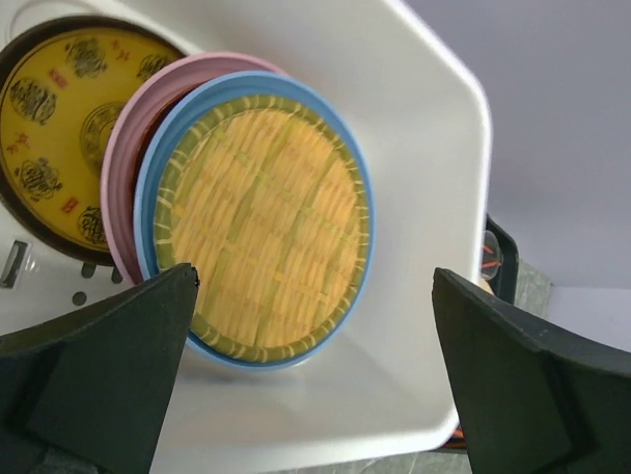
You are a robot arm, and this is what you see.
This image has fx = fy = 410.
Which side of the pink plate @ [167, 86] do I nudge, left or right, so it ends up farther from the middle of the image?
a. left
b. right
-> b
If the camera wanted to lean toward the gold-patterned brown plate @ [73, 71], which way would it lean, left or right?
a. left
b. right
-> a
